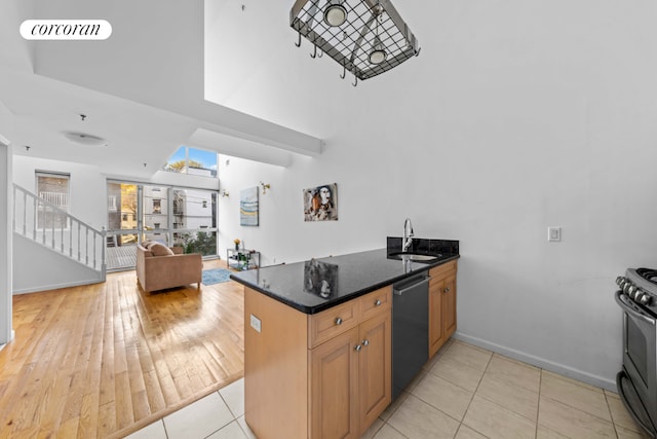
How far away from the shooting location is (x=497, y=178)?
208 centimetres

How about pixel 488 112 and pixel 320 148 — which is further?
pixel 320 148

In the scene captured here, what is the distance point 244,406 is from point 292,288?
2.97 feet

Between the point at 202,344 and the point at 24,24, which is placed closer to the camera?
the point at 24,24

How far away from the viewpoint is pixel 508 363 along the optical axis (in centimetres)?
196

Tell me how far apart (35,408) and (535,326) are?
3.66m

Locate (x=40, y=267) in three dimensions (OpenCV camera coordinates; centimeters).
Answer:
(-506, 85, 413)

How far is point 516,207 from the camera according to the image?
6.54 ft

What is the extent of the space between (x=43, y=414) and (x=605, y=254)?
3.90m

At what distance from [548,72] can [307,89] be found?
3.15 meters

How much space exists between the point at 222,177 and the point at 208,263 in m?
2.65

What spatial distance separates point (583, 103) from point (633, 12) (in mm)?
558

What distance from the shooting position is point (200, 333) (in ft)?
8.47

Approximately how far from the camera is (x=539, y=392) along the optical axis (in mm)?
1637

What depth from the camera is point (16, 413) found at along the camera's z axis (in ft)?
4.91

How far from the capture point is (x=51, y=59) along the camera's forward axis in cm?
171

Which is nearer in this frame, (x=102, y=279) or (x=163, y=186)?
(x=102, y=279)

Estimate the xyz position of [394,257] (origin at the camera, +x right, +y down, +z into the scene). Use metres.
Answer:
(0.63, 0.36, 2.24)

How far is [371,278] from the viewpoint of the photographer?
1.39 meters

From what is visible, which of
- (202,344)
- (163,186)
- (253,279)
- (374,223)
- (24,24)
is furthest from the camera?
(163,186)

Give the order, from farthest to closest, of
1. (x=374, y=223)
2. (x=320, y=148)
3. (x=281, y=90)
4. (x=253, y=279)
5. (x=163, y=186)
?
1. (x=163, y=186)
2. (x=281, y=90)
3. (x=320, y=148)
4. (x=374, y=223)
5. (x=253, y=279)

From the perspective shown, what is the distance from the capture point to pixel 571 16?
5.72 feet

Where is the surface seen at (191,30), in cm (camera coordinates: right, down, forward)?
(-138, -190, 237)
